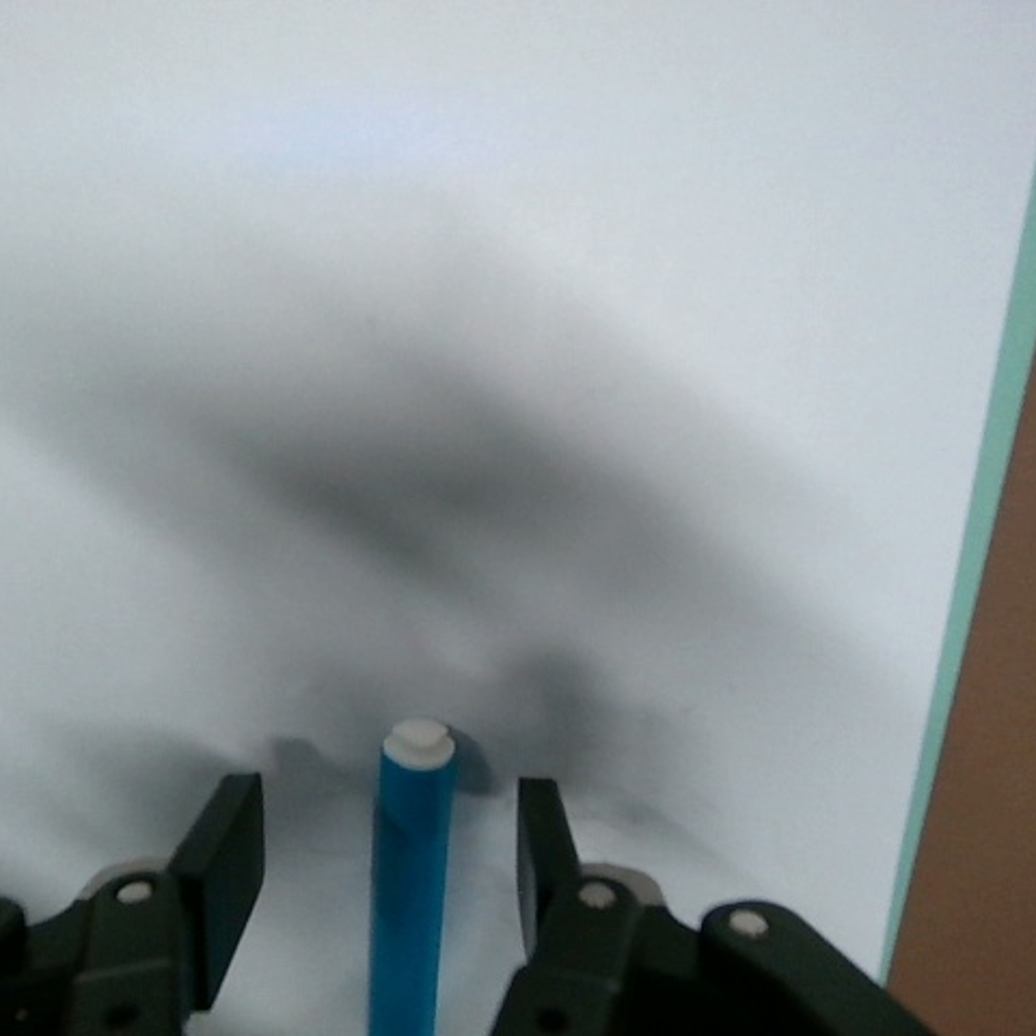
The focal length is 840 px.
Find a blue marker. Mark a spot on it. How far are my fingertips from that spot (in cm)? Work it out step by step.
Where the fingertips would meet: pixel (394, 826), depth ≈ 16.4 cm
Blue marker: pixel (413, 767), depth ≈ 17.3 cm
Ahead = object depth − fingertip depth = 17.3 − 16.4 = 0.9 cm
Right of the fingertips ≈ 0.3 cm
Down from the fingertips ≈ -0.9 cm
Distance = √(ahead² + right² + down²) = √(0.9² + 0.3² + (-0.9)²) = 1.3 cm
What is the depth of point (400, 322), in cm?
16.6
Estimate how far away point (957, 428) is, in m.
0.168
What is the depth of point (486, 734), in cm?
18.4
